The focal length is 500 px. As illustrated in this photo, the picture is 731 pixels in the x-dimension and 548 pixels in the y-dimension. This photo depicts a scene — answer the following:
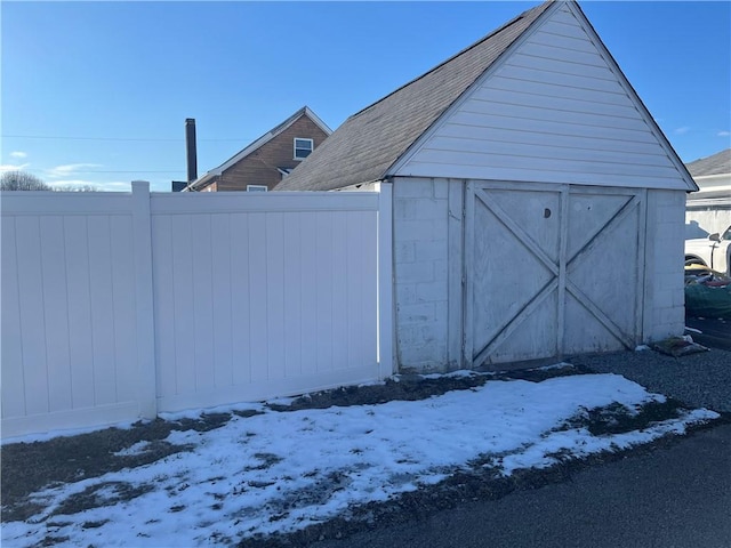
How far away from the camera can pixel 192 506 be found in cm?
339

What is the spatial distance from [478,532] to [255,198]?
374 cm

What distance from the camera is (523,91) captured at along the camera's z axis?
21.9 ft

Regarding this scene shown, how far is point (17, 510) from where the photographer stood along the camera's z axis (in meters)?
3.33

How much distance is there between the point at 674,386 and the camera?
613cm

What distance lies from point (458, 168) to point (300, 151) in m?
20.8

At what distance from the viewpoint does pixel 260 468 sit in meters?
3.92

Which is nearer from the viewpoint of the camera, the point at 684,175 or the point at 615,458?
the point at 615,458

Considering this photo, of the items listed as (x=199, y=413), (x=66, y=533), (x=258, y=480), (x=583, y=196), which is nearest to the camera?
(x=66, y=533)

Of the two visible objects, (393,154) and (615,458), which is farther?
(393,154)

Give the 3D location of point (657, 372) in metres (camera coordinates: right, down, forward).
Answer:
(3.89, 1.32, 6.69)

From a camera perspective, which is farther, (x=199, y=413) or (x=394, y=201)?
(x=394, y=201)

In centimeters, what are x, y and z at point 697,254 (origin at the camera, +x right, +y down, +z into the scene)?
(999, -60, 1512)

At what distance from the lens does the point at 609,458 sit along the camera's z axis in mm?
4254

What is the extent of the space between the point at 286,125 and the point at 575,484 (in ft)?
79.0

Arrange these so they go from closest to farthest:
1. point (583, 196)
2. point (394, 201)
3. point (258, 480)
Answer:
point (258, 480) < point (394, 201) < point (583, 196)

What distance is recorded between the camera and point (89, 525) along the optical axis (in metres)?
3.18

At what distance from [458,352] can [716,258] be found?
1200 centimetres

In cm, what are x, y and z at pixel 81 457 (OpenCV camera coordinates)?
(-234, 151, 413)

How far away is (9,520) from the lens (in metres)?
3.22

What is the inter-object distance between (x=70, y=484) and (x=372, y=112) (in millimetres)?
9876

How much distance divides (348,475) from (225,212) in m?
2.86

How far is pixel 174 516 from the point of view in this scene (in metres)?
3.27
